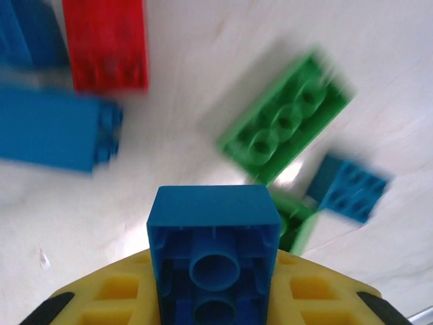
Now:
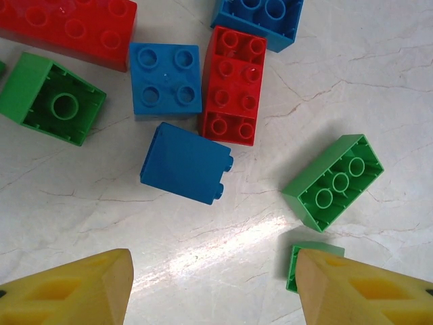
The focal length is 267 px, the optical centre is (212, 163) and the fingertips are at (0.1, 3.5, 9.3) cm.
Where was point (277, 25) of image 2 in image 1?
out of view
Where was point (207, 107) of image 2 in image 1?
[70, 49]
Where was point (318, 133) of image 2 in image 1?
[263, 56]
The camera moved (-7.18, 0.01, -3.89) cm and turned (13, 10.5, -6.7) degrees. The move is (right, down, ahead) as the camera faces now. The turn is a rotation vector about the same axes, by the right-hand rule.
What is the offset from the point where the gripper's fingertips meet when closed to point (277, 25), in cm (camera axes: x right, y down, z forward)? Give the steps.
In image 1: out of view, so can't triangulate
Depth: about 15.6 cm
Right of the camera = (x - centre x) * depth / focal length = (277 - 212) * 15.6 / 267 = 3.8 cm
Down from the camera = (y - centre y) * depth / focal length = (25 - 163) * 15.6 / 267 = -8.1 cm
Offset = (right, down, depth) - fingertips = (3.8, -8.1, 15.6) - (0.1, 3.5, 9.3) = (3.7, -11.6, 6.3) cm
Between the fingers? no
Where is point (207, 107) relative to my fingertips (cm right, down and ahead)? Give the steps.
In image 1: (70, 49)
Lens distortion: small
Without the rotation = (70, 49) rotated by (-13, -10.5, 6.7) degrees = (27, 88)
Disparity in x = 27 - 207 = -180 px
Pixels from centre = 27 - 212 = -185 px
Depth = (focal length * move right - pixels from centre * move ahead) / disparity = (267 * (-7.18) - (-185) * (-3.89)) / (-180) = (-1917.06 - 719.65) / (-180) = -2636.71 / (-180) = 14.6 cm
Right of the camera = (x - centre x) * depth / focal length = (207 - 212) * 14.6 / 267 = -0.3 cm
Down from the camera = (y - centre y) * depth / focal length = (107 - 163) * 14.6 / 267 = -3.1 cm
Offset = (right, down, depth) - fingertips = (-0.3, -3.1, 14.6) - (0.1, 3.5, 9.3) = (-0.4, -6.6, 5.3) cm
Between the fingers? no
